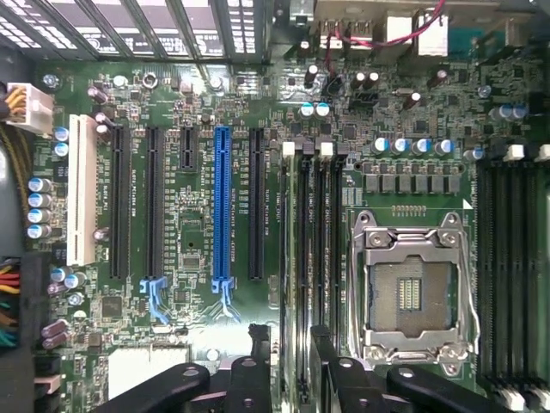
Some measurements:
- the motherboard seen at (x=190, y=216) depth estimate: 0.206 m
- the surface at (x=268, y=221) observed depth: 0.208 m
- the surface at (x=390, y=182) camera range: 0.206 m
- the surface at (x=436, y=192) distance from lens: 0.208 m
- viewer distance to the ram seen at (x=292, y=259): 0.207 m
- the surface at (x=504, y=26) z distance from camera: 0.193 m
